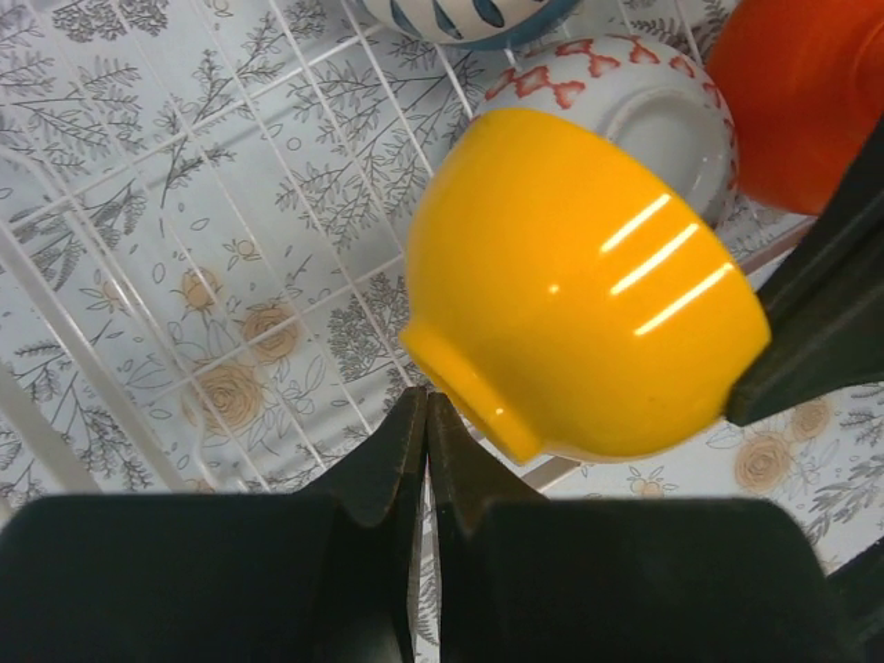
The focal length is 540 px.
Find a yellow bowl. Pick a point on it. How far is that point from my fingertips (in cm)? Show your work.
Where the fingertips would meet: pixel (426, 402), depth ~ 14.9 cm
Yellow bowl: pixel (587, 321), depth ~ 11.6 cm
Ahead = object depth - fingertip depth = 11.6 - 14.9 = -3.3 cm
Right of the fingertips ~ 3.5 cm
Down from the fingertips ~ -2.1 cm
Distance = sqrt(ahead**2 + right**2 + down**2) = sqrt((-3.3)**2 + 3.5**2 + (-2.1)**2) = 5.2 cm
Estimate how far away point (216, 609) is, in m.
0.030
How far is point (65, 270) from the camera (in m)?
0.252
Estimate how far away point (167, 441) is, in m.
0.275
